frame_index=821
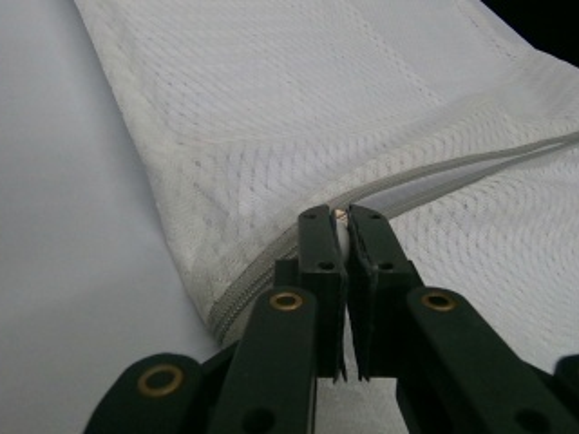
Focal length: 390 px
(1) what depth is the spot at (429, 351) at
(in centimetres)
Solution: 6.1
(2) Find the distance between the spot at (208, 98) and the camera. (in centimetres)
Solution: 17.6
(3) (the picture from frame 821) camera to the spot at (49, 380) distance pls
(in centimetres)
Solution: 9.5
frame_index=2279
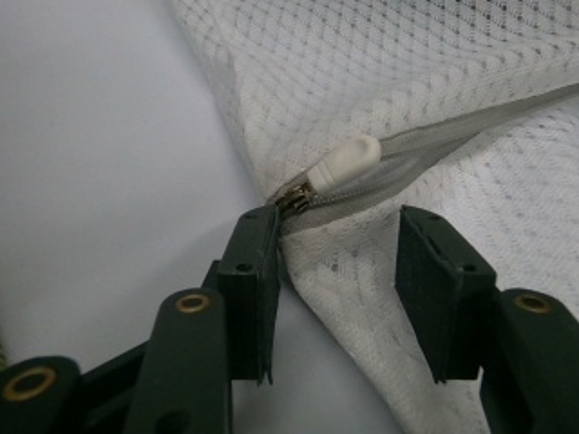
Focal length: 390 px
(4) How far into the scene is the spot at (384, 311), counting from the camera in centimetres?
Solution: 8.8
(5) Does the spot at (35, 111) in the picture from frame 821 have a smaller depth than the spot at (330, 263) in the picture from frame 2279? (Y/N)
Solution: N.
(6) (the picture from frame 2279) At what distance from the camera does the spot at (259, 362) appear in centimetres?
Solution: 7.1
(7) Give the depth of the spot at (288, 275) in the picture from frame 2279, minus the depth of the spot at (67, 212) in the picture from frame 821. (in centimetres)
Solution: -2.5
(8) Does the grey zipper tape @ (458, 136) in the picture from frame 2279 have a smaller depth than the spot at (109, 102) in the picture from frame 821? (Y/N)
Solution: Y.
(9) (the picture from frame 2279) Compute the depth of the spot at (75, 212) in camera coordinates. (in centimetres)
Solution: 12.1
